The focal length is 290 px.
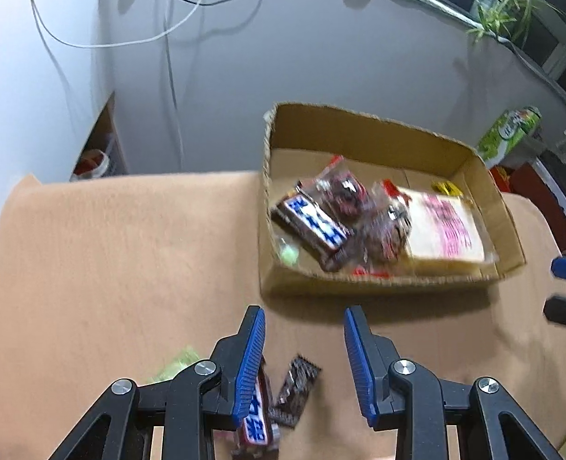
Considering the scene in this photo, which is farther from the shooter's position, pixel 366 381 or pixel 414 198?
pixel 414 198

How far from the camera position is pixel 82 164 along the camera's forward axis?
1.778 ft

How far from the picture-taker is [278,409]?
158 millimetres

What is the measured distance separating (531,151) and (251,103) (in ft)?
2.948

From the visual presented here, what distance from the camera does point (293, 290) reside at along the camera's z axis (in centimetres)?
19.9

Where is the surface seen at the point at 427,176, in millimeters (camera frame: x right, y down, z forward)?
(179, -68, 318)

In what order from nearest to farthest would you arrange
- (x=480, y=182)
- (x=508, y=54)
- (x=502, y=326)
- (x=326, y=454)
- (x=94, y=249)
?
1. (x=326, y=454)
2. (x=94, y=249)
3. (x=502, y=326)
4. (x=480, y=182)
5. (x=508, y=54)

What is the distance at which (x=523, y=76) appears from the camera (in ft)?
1.712

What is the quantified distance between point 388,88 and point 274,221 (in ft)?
1.899

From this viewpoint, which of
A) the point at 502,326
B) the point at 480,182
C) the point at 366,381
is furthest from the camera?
the point at 480,182

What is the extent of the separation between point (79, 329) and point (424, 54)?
2.552ft

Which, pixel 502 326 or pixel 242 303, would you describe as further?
pixel 502 326

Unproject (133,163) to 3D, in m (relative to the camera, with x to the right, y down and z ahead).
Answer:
(-0.435, -0.194, 0.726)

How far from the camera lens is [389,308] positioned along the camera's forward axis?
0.226 meters

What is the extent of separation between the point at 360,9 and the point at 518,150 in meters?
0.671

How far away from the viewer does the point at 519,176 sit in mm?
634

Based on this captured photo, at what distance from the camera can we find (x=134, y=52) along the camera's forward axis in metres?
0.455

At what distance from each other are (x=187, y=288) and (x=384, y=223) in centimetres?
15.7

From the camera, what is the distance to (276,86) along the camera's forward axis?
594 millimetres

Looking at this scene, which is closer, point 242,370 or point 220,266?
point 242,370

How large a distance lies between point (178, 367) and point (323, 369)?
0.345 ft

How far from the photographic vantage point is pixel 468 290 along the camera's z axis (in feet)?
0.825

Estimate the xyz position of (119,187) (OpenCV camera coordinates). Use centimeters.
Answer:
(-15.7, -4.2, 23.7)
